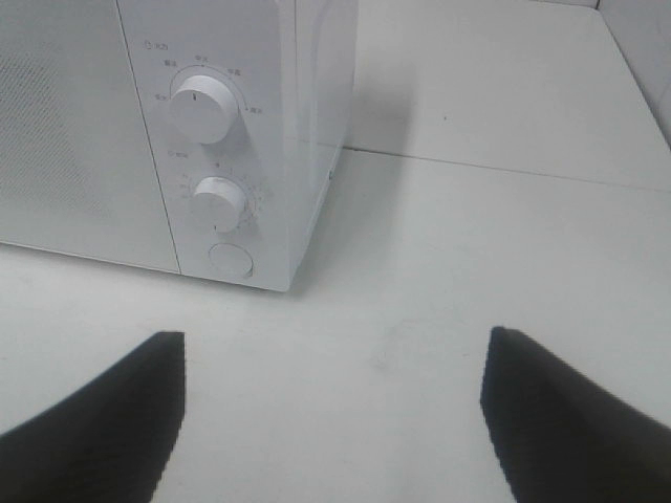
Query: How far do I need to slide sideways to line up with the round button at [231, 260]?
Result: left 7.6 centimeters
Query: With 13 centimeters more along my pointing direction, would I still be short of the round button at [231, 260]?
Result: yes
